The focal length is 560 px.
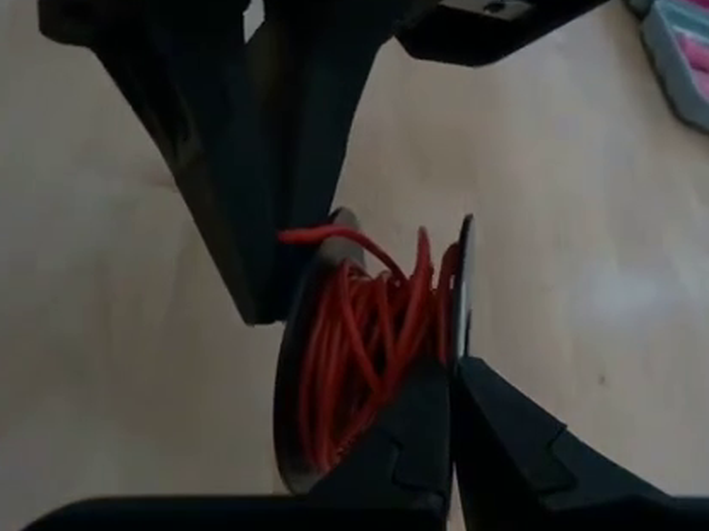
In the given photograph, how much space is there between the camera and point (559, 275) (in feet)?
0.88

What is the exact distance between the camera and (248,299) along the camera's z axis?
120 millimetres

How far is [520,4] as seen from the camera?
12.1 cm

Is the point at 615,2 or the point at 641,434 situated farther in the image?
the point at 615,2

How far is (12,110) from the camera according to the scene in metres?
0.22

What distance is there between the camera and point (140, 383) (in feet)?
0.59

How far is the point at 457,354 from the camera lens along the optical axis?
0.10m

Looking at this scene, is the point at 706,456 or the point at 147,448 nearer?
the point at 147,448

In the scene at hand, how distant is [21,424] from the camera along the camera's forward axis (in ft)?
0.54

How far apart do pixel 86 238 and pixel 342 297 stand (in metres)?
0.12

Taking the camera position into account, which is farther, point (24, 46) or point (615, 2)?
point (615, 2)

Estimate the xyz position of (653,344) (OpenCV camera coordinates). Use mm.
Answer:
(150, 39, 266)

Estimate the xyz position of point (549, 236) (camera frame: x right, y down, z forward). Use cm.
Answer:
(10.1, -1.5, 28.1)

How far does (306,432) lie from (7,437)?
0.10 meters

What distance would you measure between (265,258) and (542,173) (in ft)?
0.76

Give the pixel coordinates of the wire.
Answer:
[366,342]

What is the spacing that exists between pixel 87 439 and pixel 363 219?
0.440ft

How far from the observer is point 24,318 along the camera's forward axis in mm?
179
